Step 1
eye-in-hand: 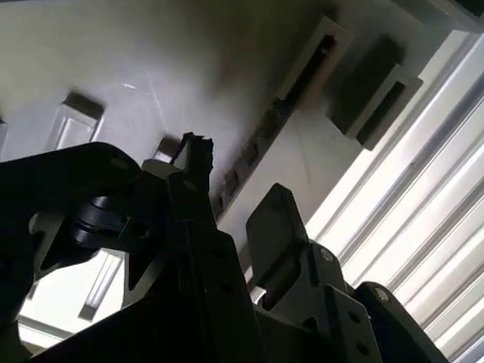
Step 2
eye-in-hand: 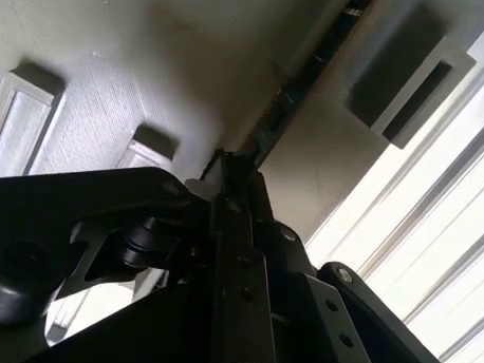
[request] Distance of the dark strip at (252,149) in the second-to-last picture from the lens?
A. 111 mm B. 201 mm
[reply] B. 201 mm
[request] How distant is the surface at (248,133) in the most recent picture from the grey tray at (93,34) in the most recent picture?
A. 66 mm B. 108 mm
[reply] A. 66 mm
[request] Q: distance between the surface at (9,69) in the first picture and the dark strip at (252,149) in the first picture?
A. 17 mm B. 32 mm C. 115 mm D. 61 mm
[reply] C. 115 mm
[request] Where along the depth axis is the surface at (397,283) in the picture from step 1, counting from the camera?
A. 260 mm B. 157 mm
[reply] A. 260 mm
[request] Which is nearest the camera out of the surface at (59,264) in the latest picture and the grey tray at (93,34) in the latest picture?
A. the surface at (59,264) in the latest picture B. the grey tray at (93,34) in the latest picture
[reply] A. the surface at (59,264) in the latest picture
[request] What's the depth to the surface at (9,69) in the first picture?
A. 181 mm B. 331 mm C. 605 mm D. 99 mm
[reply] A. 181 mm
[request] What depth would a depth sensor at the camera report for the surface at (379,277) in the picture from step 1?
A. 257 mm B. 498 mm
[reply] A. 257 mm
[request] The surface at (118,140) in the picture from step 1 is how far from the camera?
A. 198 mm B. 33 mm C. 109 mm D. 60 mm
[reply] A. 198 mm
